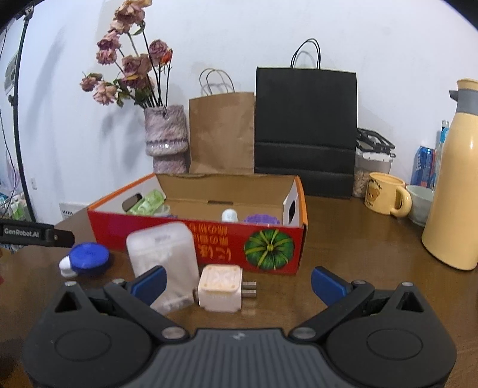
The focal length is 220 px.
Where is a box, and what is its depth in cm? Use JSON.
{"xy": [269, 244], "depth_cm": 25.0}
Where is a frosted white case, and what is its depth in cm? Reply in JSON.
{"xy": [162, 254], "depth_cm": 18.6}
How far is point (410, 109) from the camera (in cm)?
46.7
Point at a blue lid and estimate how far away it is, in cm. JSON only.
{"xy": [88, 256], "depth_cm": 25.8}
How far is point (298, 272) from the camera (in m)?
0.272
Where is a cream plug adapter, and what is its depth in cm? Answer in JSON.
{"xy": [221, 288], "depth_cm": 20.5}
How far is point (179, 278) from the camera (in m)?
0.202
